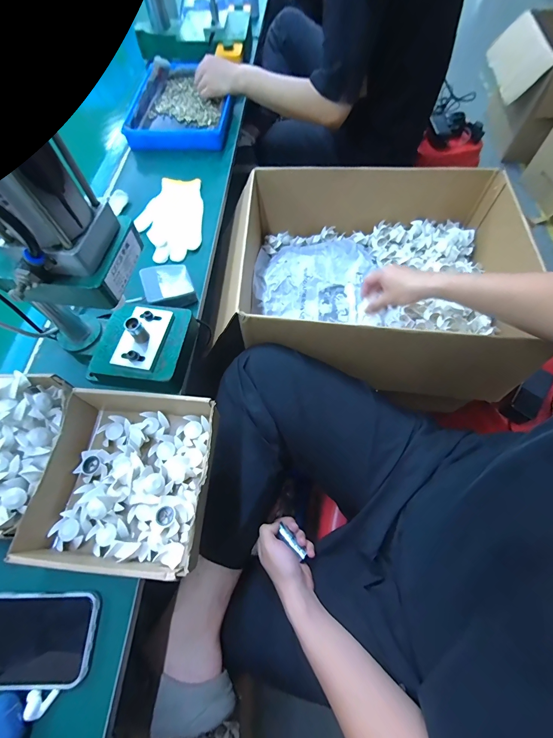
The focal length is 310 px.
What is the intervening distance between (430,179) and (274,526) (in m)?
0.810

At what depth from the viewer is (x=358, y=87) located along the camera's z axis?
77.6 cm

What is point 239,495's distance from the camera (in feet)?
1.612

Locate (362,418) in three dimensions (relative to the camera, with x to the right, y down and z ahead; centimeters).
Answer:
(14.2, 8.2, 51.9)

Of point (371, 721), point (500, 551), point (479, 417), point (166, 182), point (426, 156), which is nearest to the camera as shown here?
point (500, 551)

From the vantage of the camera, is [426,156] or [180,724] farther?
[426,156]

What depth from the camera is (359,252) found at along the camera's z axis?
780mm

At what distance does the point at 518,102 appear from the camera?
1721 mm

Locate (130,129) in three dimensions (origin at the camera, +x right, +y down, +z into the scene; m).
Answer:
(-0.347, -0.568, 0.745)

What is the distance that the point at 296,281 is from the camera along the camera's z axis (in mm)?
732

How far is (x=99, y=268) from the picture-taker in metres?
0.298

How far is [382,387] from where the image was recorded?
0.643m

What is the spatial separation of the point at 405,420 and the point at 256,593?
364 millimetres

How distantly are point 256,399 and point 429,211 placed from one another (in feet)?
2.215

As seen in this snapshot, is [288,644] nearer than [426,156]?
Yes

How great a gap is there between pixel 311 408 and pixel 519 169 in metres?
2.364

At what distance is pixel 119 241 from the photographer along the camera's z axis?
31.9cm

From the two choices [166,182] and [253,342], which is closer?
[253,342]

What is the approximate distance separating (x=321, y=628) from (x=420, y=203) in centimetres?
89.4

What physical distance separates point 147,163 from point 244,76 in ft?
1.031

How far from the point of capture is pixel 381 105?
2.934 feet

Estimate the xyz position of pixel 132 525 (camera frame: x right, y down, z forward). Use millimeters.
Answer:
(-183, 198, 396)

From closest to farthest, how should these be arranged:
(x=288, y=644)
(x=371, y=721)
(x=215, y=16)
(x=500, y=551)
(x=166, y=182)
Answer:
(x=500, y=551)
(x=371, y=721)
(x=288, y=644)
(x=166, y=182)
(x=215, y=16)
